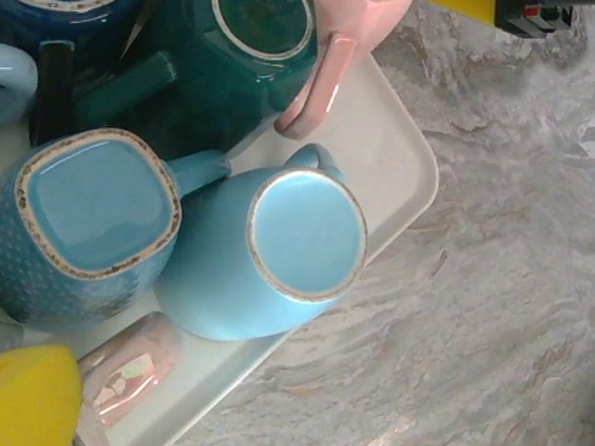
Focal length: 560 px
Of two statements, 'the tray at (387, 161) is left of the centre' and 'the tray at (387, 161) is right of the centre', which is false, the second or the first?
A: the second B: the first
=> B
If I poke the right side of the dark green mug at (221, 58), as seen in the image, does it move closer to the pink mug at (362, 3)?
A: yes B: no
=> B
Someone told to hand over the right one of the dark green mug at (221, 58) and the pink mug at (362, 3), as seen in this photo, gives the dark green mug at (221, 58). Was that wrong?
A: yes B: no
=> A
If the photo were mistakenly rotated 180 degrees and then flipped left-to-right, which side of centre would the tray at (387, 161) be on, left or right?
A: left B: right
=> B
